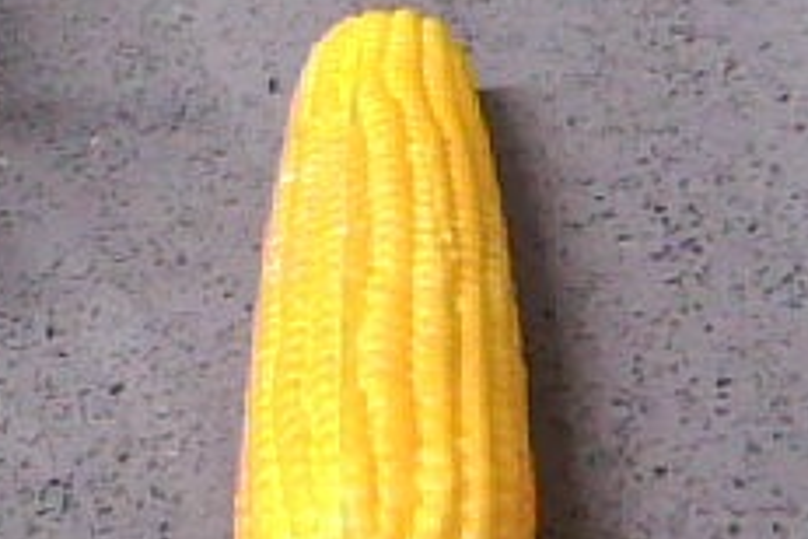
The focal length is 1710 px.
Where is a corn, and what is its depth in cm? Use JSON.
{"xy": [383, 456], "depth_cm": 27.9}
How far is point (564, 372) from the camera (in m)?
0.344
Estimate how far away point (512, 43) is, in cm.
42.9
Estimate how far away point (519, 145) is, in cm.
40.0
